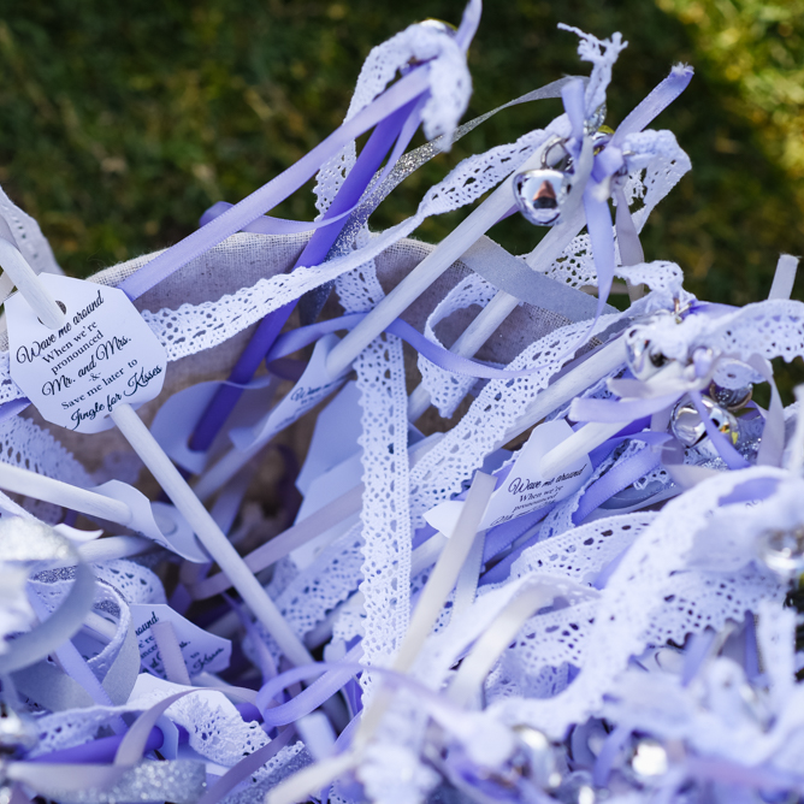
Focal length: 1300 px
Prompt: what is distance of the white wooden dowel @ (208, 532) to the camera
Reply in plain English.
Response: Seen from the camera, the white wooden dowel @ (208, 532) lies at a depth of 43.3cm.

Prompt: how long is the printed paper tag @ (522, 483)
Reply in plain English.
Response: A ruler laid along the printed paper tag @ (522, 483) would read about 5.3cm.

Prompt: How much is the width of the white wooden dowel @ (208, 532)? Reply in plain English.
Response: The white wooden dowel @ (208, 532) is roughly 0.7cm across.

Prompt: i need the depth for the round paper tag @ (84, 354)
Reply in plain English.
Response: In this image, the depth of the round paper tag @ (84, 354) is roughly 41.2cm.

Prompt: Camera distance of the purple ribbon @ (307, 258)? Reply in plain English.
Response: The scene depth at the purple ribbon @ (307, 258) is 42.9cm.

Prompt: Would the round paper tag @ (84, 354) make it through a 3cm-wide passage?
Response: no

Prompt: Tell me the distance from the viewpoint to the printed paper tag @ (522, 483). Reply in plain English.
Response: Seen from the camera, the printed paper tag @ (522, 483) lies at a depth of 40.6cm.

